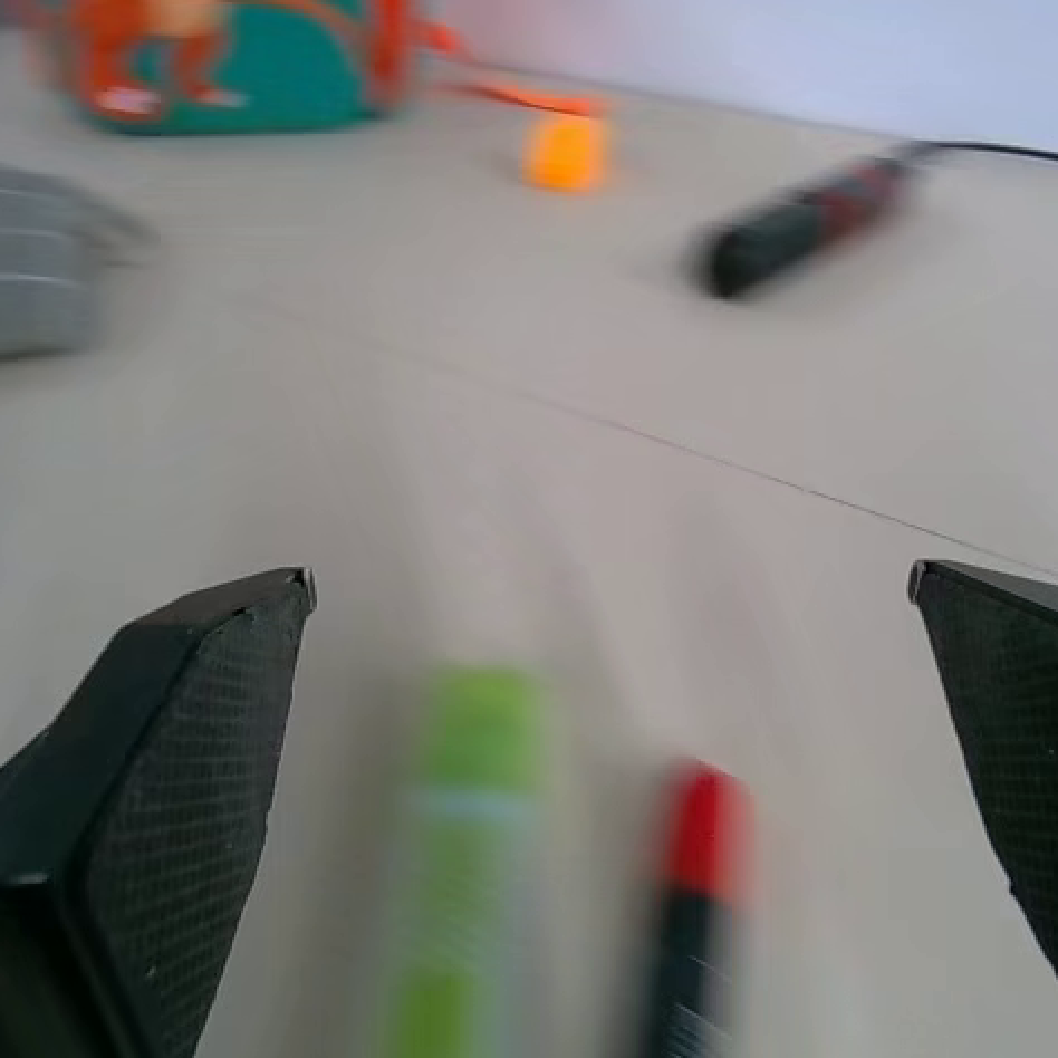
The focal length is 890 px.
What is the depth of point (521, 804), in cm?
20.5
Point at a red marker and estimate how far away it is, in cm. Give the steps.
Position in the image: (710, 800)
Endpoints: (660, 911), (730, 920)
Size in pixels = sqrt((730 - 660)**2 + (920 - 911)**2) = 71 px
Real size ~ 1.5 cm
Depth = focal length * real size / size in pixels = 890 * 1.5 / 71 = 18.8 cm
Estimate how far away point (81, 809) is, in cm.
5.7
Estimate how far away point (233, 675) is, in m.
0.078
